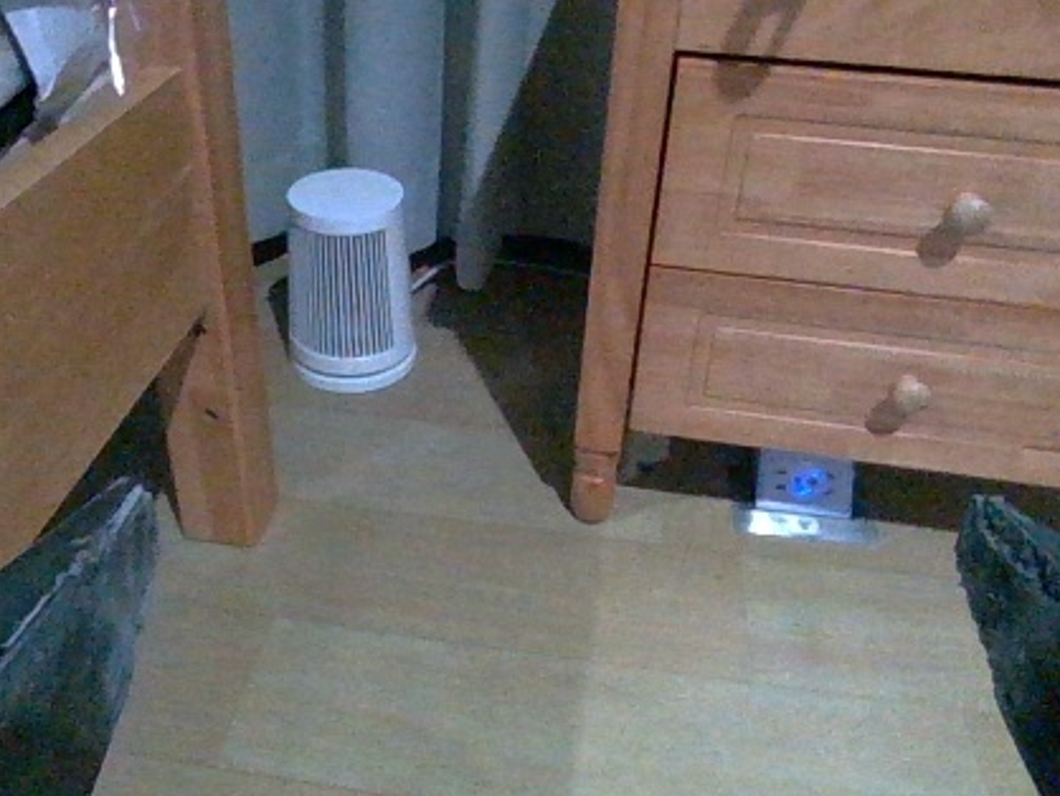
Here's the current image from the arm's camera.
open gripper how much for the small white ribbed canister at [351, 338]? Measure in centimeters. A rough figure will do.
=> 11 centimeters
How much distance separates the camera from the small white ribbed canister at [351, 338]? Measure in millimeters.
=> 943 millimeters
